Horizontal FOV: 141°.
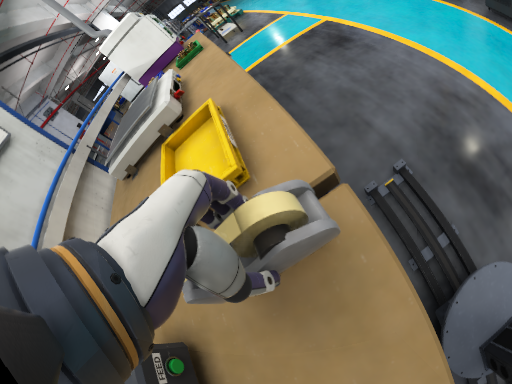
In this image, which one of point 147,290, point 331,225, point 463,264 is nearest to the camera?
point 147,290

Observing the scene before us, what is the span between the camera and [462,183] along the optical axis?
27.74 inches

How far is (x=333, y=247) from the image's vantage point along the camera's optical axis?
8.44 inches

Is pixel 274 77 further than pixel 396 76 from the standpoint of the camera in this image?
Yes

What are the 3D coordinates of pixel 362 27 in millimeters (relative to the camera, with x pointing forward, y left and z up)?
(1574, -1181, 1825)

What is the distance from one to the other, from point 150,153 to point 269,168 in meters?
0.506

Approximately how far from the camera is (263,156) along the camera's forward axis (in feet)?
1.084

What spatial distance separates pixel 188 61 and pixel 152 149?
64.7 cm

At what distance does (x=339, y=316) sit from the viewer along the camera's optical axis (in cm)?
17.8

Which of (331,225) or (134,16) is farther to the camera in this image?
(134,16)

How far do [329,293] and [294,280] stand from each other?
1.76 inches

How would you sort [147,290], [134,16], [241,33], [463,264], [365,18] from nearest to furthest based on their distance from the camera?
1. [147,290]
2. [463,264]
3. [134,16]
4. [365,18]
5. [241,33]

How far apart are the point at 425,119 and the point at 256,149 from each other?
1.273 m

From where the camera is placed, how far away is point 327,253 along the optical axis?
8.48 inches

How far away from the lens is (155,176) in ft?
1.750

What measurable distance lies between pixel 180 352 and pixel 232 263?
0.789 feet

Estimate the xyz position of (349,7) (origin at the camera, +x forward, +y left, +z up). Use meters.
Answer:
(1.885, -1.316, 2.598)

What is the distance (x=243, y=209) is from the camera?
0.149m

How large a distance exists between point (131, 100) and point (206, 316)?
434.2cm

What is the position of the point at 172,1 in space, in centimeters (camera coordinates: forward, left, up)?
(1447.2, 908.7, 2073.3)

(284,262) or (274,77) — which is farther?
(274,77)

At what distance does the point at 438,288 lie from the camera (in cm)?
59.7

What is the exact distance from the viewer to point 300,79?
5.632 feet
